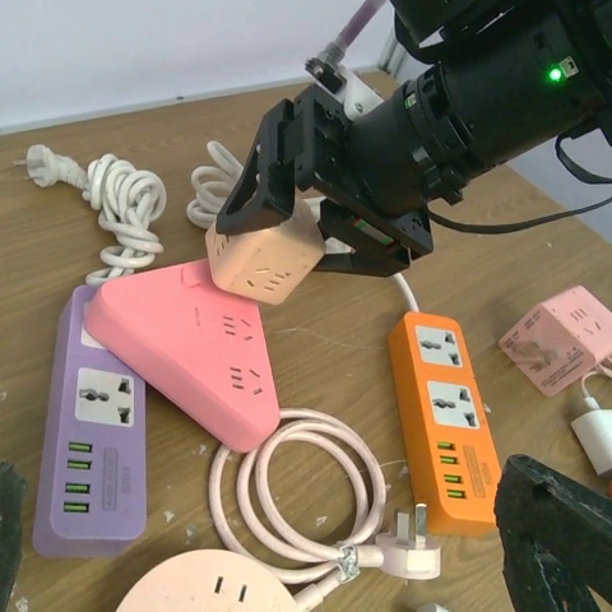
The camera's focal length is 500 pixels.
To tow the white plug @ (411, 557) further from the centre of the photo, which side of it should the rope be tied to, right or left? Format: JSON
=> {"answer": "right"}
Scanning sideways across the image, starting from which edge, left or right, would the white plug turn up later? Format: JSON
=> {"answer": "left"}
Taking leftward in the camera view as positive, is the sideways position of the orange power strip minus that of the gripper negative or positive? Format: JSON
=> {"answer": "negative"}
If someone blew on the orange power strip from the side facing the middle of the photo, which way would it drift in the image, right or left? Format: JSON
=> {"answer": "right"}
